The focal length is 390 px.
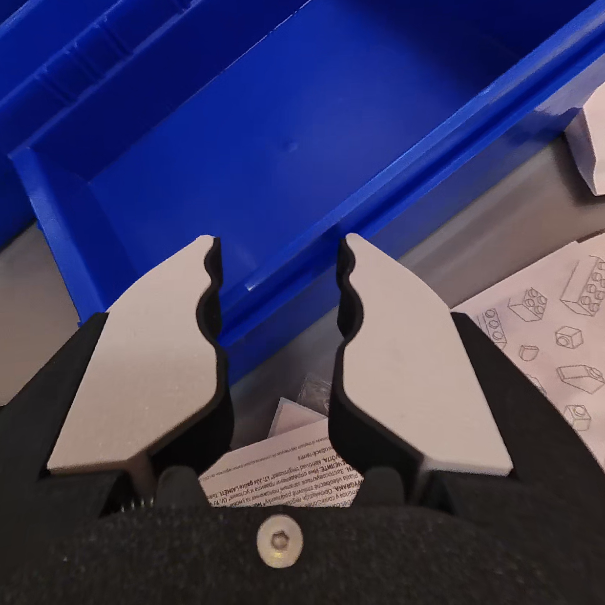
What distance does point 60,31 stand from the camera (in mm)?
200

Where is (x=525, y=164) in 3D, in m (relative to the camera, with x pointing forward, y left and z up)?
(0.236, -0.132, 0.084)

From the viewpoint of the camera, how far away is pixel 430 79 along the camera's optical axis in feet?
0.79

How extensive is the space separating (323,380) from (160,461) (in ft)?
0.58

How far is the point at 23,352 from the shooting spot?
11.64 inches

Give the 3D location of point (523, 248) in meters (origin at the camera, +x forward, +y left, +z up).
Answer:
(0.227, -0.123, 0.032)

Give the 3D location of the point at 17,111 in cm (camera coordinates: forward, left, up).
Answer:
(21.6, 17.2, 11.6)

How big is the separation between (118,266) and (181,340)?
0.574 ft

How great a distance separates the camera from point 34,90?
0.700 feet

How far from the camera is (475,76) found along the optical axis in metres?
0.23

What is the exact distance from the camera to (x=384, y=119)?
241mm

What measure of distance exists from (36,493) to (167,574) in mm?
26

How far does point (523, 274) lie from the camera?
214 mm

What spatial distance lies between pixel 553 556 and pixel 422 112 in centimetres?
23.8

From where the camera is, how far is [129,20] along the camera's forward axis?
215 mm

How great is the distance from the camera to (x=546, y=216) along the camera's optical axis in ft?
0.75

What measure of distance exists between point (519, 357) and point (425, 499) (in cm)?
15.8
